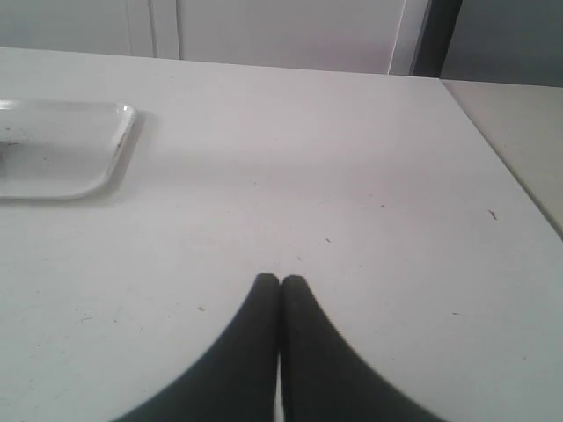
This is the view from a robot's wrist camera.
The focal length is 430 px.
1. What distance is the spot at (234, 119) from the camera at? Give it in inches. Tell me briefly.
The spot at (234, 119) appears at a camera distance of 20.8 in.
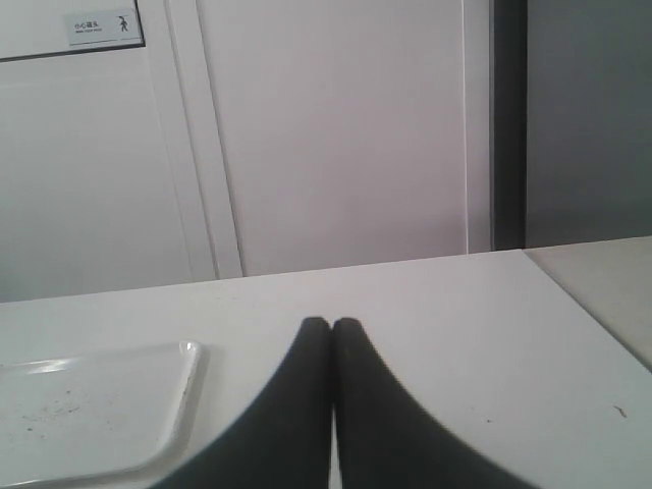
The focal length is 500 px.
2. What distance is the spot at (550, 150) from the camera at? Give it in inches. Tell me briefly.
The spot at (550, 150) appears at a camera distance of 31.0 in.
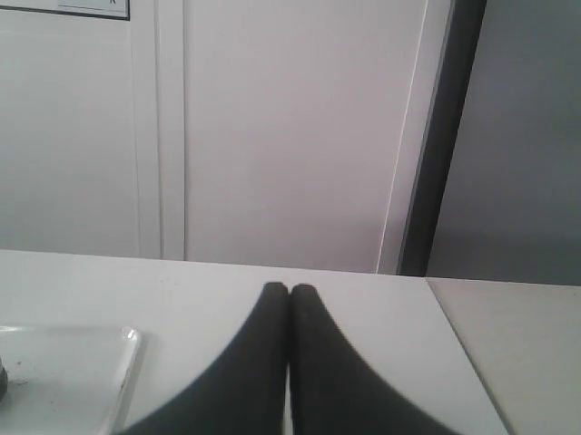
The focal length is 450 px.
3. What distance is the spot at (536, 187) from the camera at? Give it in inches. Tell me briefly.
The spot at (536, 187) appears at a camera distance of 32.8 in.
